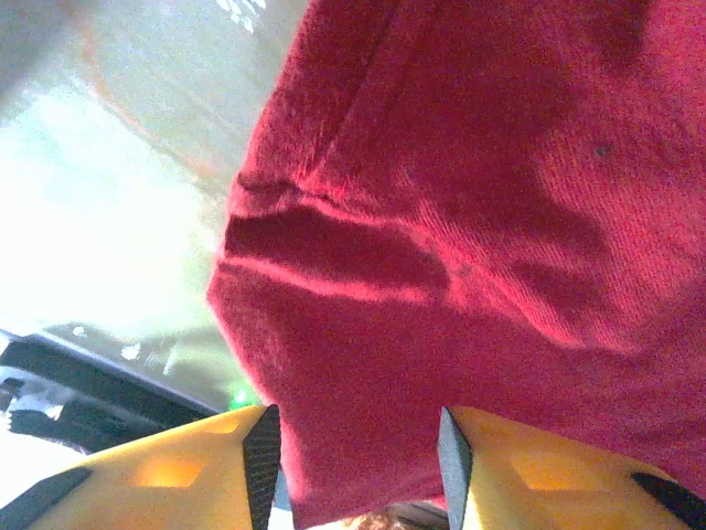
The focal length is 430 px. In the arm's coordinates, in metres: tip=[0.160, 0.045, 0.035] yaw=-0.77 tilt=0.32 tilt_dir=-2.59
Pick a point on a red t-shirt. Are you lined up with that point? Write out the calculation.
Red t-shirt: pixel (467, 204)
Where the gripper would land: (366, 309)
Error right in the picture ≈ 0.018 m
Error up in the picture ≈ 0.039 m
Picture right, in the arm's axes = (cos(yaw), sin(yaw)) = (cos(-0.77), sin(-0.77)) = (0.718, -0.696)
Picture up, in the arm's axes = (-sin(yaw), cos(yaw)) = (0.696, 0.718)
Move = error right × picture right + error up × picture up = 0.018 × (0.718, -0.696) + 0.039 × (0.696, 0.718) = (0.040, 0.015) m
Target = tip + move = (0.160, 0.045) + (0.040, 0.015) = (0.200, 0.060) m
Distance to move = √(0.040² + 0.015²) = 0.043 m
Lined up (within 0.02 m)? 0.043 ≥ 0.02, so no
